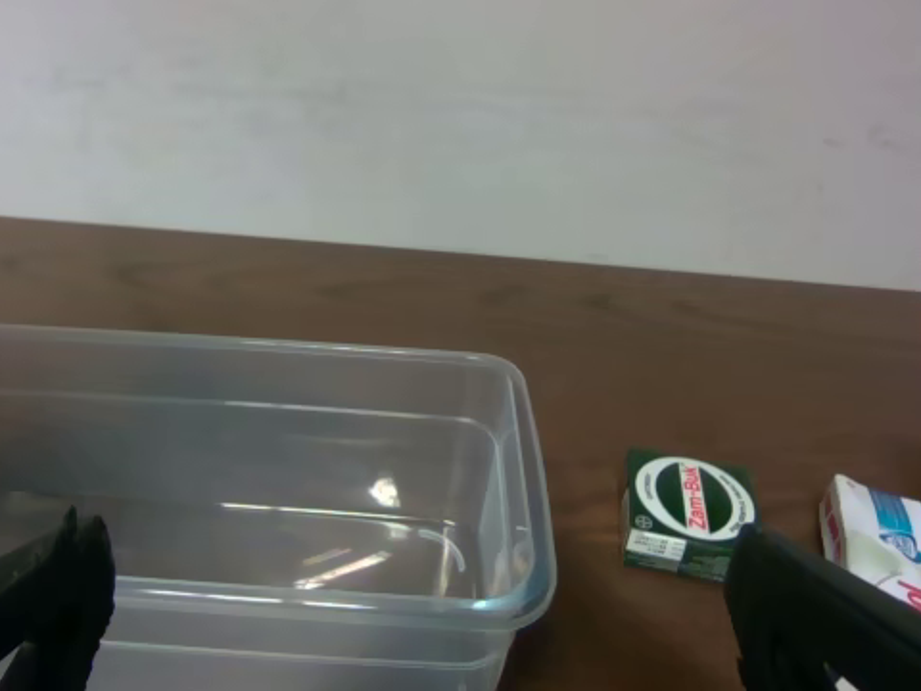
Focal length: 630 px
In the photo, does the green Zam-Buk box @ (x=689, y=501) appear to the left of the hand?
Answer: No.
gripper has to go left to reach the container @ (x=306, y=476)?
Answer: Yes.
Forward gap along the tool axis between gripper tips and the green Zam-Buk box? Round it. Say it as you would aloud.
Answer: Seventeen centimetres.
